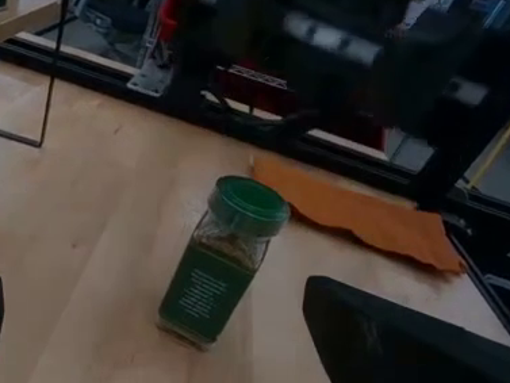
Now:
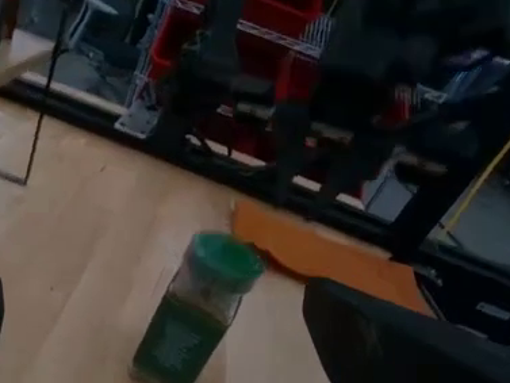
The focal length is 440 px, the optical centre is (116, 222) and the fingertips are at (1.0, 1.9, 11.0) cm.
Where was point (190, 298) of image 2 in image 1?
[215, 244]
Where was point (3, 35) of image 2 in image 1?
out of view
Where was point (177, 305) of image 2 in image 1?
[203, 252]
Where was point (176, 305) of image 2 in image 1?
[201, 253]
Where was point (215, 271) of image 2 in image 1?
[242, 213]
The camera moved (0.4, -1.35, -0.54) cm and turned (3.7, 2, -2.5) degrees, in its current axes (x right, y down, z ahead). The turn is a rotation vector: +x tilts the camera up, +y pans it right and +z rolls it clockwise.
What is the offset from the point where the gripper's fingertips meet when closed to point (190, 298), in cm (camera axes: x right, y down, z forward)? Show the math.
In image 1: (215, 244)
Lens distortion: small
With the camera's turn undone = (215, 244) rotated by (-3.7, -2, 2.5) degrees = (198, 276)
Disparity in y = 276 − 298 = -22 px
Pixels from centre = 276 − 222 = 54 px
Depth = (focal length × move down − pixels from centre × move ahead) ÷ disparity = (440 × (-1.35) − 54 × (-0.54)) ÷ (-22) = (-594 − (-29.16)) ÷ (-22) = -564.84 ÷ (-22) = 25.7 cm
Right of the camera = (x − centre x) × depth ÷ focal length = (190 − 116) × 25.7 ÷ 440 = 4.3 cm
Down from the camera = (y − centre y) × depth ÷ focal length = (298 − 222) × 25.7 ÷ 440 = 4.4 cm
From the fingertips = (right, down, depth) − fingertips = (4.3, 4.4, 25.7) − (1.0, 1.9, 11.0) = (3.3, 2.5, 14.7) cm
If I closed now, would that point be between the fingertips? no
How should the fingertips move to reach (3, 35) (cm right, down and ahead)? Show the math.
In image 1: out of view, so can't triangulate
Depth by eye ≈ 30.4 cm
Right of the camera = (x − centre x) × depth ÷ focal length = (3 − 116) × 30.4 ÷ 440 = -7.8 cm
Down from the camera = (y − centre y) × depth ÷ focal length = (35 − 222) × 30.4 ÷ 440 = -12.9 cm
From the fingertips = (right, down, depth) − fingertips = (-7.8, -12.9, 30.4) − (1.0, 1.9, 11.0) = (-8.8, -14.8, 19.4) cm
If I closed now, would that point be between the fingertips? no
